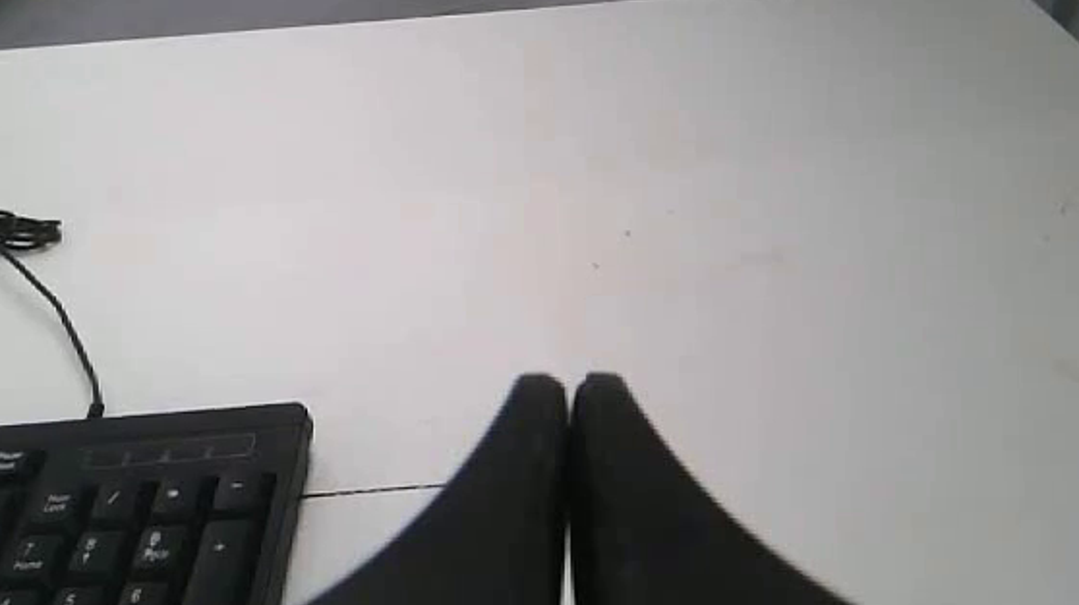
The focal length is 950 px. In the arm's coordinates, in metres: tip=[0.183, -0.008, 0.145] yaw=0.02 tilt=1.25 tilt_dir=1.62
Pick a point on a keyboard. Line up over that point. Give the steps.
Keyboard: pixel (101, 565)
Going straight down, the gripper lands: below the picture
Offset right in the picture ~ -0.144 m
Offset up in the picture ~ 0.086 m
Picture right, in the arm's axes = (cos(yaw), sin(yaw)) = (cos(0.02), sin(0.02)) = (1.000, 0.020)
Picture up, in the arm's axes = (-sin(yaw), cos(yaw)) = (-0.020, 1.000)
Move = offset right * picture right + offset up * picture up = -0.144 * (1.000, 0.020) + 0.086 * (-0.020, 1.000) = (-0.146, 0.083) m
Target = tip + move = (0.183, -0.008) + (-0.146, 0.083) = (0.037, 0.075) m
Length of the move = sqrt((-0.146)**2 + 0.083**2) = 0.168 m
Lined up already (within 0.02 m)? 0.168 >= 0.02, so no
